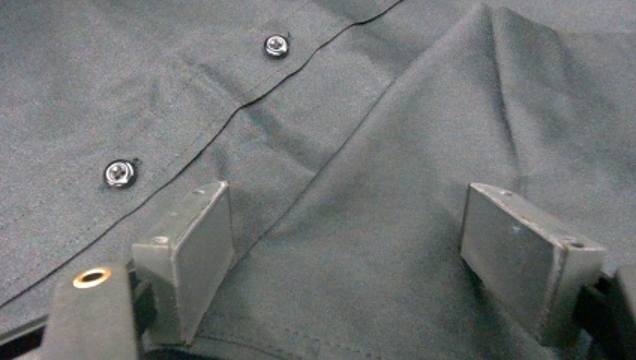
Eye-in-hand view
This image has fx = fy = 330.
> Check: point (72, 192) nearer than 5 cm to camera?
nope
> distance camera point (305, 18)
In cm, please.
around 14.1 cm
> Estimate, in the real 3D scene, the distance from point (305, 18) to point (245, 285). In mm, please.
around 112 mm
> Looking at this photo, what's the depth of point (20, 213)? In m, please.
around 0.107 m
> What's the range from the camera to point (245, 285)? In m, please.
around 0.093 m
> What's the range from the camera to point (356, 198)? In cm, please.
around 10.7 cm
